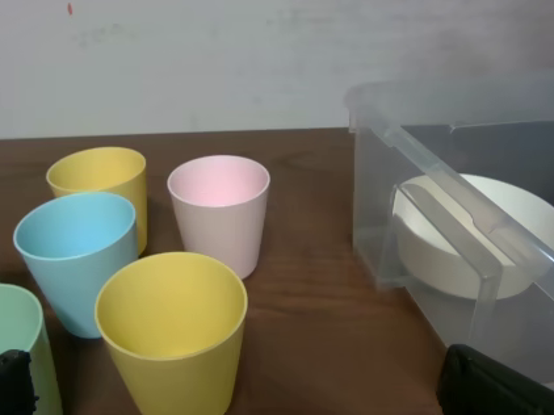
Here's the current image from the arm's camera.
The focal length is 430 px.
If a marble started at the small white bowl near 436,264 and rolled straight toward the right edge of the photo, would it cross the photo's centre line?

no

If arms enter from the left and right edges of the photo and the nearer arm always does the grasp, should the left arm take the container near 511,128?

no

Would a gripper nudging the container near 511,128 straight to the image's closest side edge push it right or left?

right

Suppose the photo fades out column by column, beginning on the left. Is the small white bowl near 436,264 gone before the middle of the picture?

no

